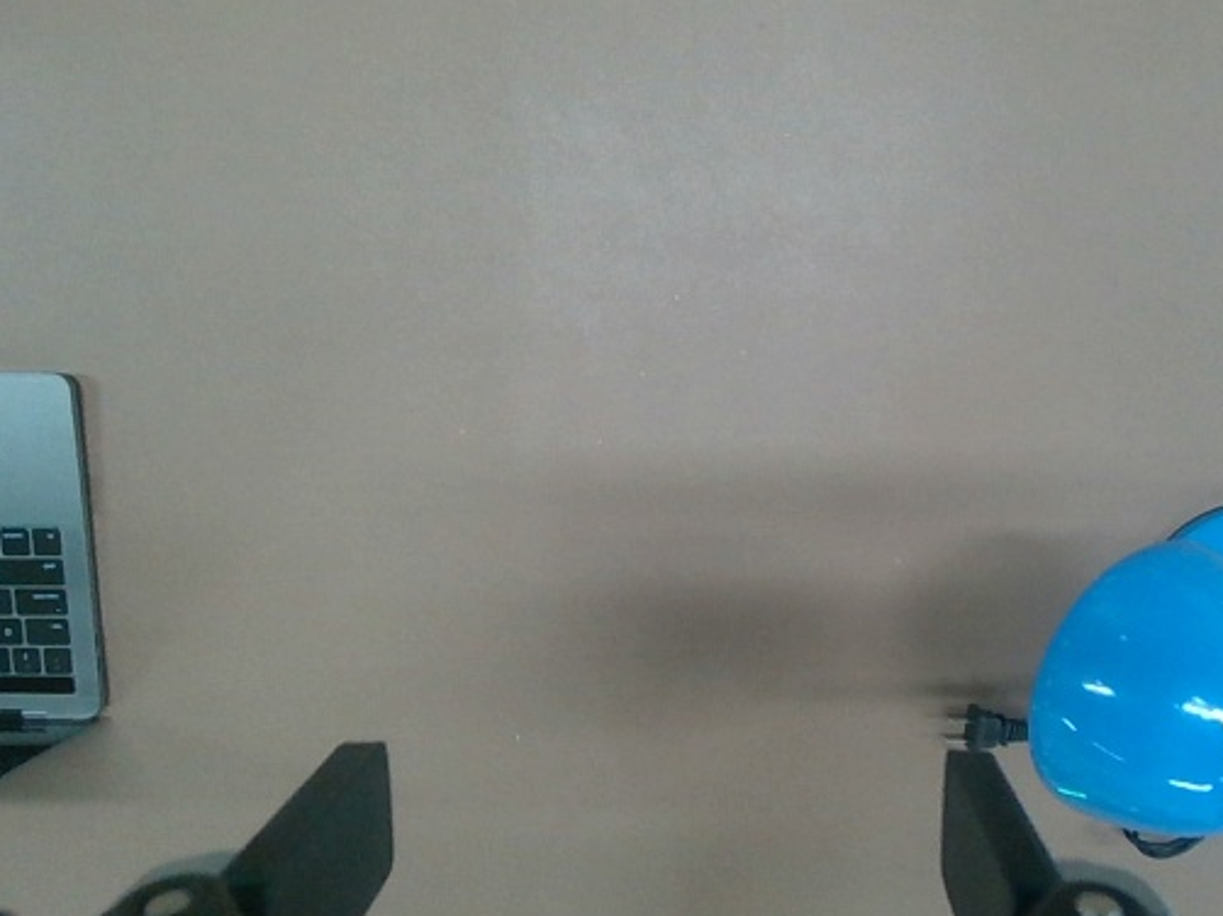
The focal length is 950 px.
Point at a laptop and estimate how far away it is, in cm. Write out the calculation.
Position in the image: (28, 600)
Endpoints: (30, 373), (30, 758)
Span in pixels = 758 - 373 = 385 px
True span ~ 23.5 cm
Distance = focal length * true span / span in pixels = 950 * 23.5 / 385 = 58.0 cm
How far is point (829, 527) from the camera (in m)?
0.559
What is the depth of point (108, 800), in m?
0.586
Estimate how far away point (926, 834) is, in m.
0.584
